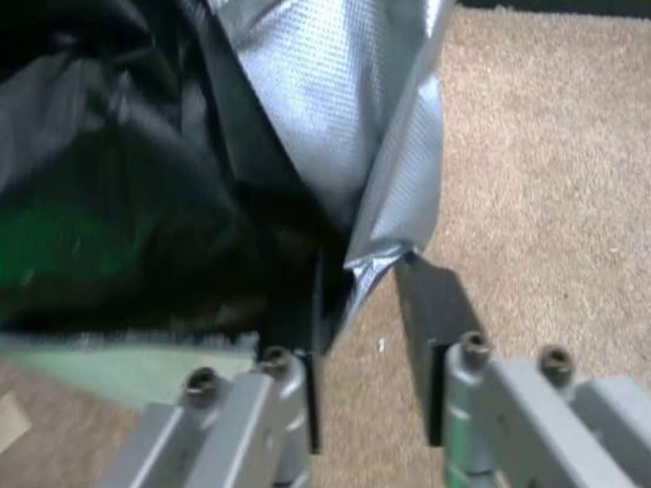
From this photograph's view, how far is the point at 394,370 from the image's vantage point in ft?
1.09

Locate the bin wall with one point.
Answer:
(109, 368)

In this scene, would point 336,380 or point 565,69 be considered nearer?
point 336,380

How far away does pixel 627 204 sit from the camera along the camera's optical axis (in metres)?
0.40

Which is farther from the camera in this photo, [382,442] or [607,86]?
[607,86]

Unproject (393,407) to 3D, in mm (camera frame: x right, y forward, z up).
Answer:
(56, 323, -103)

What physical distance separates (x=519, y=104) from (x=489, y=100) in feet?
0.11

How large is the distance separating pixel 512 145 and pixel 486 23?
154 millimetres

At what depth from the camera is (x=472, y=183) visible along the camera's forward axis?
411 millimetres

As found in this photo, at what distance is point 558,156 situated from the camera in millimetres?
425

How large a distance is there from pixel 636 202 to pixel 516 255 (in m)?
0.15

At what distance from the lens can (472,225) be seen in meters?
0.39

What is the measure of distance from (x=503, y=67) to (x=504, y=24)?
0.06 metres

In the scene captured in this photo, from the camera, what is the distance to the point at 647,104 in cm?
45.3

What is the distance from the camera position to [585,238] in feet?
1.27

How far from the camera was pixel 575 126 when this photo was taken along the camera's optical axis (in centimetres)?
44.0

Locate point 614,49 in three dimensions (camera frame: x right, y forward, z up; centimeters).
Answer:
(37.2, 48.5, 18.8)

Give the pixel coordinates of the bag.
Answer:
[346, 107]
